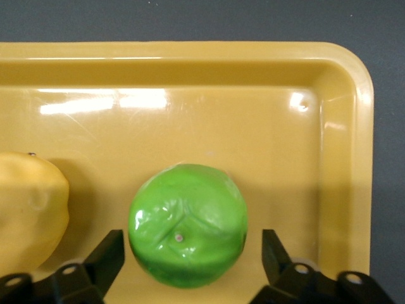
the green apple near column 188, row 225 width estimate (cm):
6.6
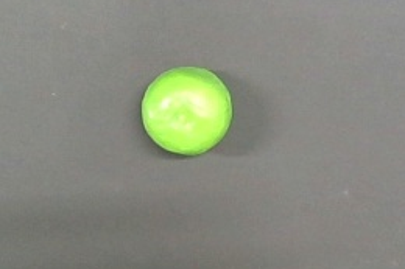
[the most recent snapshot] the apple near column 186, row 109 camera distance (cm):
49.9
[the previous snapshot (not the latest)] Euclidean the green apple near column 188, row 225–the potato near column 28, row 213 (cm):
10.3
